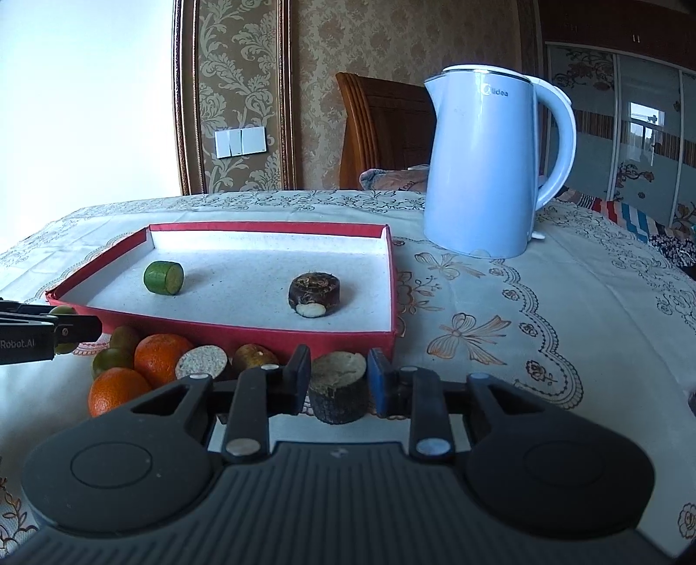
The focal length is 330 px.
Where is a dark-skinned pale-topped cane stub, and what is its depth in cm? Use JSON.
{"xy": [315, 293], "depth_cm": 25.1}
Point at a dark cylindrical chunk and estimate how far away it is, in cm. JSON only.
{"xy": [339, 395], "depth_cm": 13.3}
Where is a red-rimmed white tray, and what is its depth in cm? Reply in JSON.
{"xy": [240, 267], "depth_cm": 34.0}
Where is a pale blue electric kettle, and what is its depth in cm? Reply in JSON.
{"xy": [484, 195], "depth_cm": 34.6}
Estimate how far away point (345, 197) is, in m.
0.609
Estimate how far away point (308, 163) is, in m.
1.214
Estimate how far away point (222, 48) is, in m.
0.802
